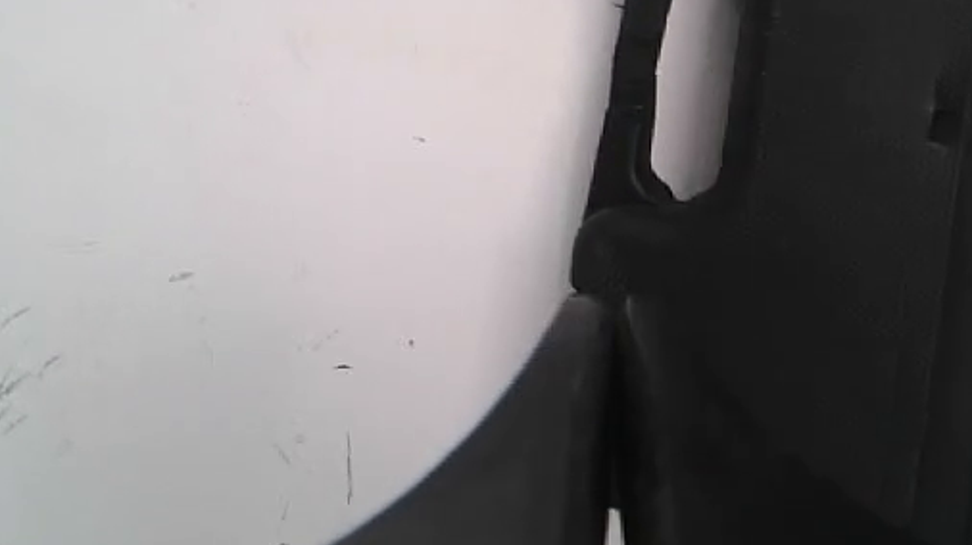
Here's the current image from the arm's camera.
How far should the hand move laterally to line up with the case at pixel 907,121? right by 3.1 in
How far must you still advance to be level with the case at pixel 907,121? ~5.1 in
